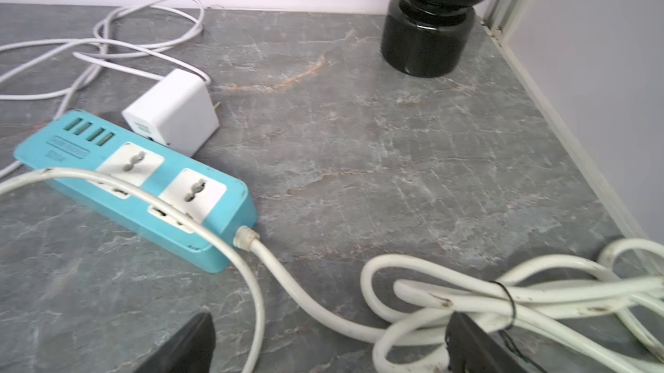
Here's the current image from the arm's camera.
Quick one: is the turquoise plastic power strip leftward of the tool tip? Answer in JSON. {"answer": true}
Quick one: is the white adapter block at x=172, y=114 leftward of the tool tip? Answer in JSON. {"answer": true}
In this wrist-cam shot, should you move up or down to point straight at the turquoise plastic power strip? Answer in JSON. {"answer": "up"}
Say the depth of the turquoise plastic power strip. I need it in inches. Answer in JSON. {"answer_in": 7.4}
